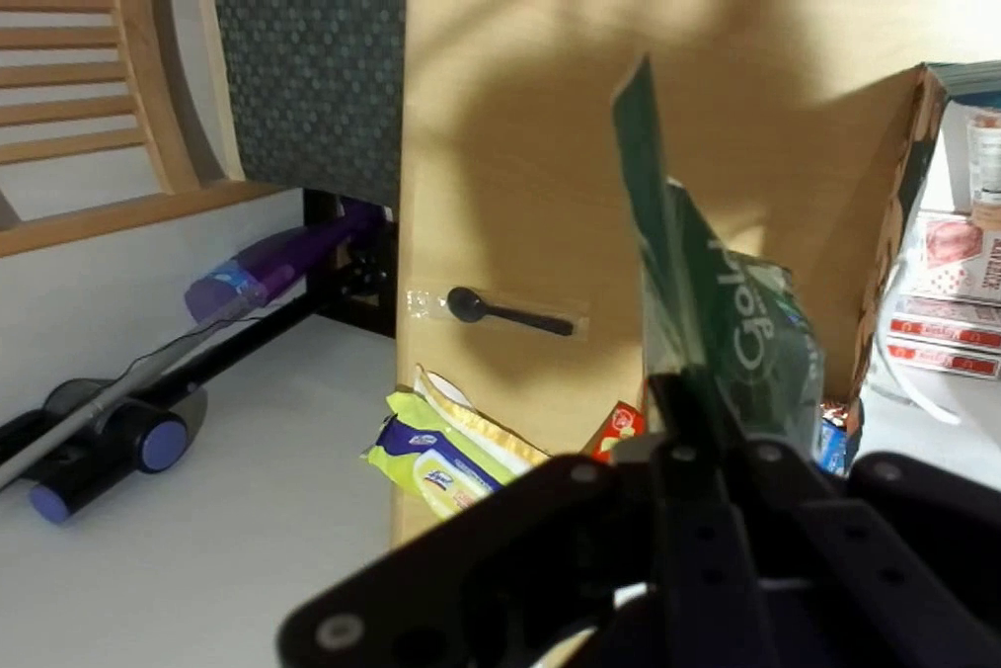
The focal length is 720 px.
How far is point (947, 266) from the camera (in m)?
0.553
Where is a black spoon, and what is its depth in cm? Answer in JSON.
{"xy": [469, 307], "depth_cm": 73.7}
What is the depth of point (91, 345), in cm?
116.2
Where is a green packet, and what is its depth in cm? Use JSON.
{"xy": [728, 324], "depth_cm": 16.7}
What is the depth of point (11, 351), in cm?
103.8
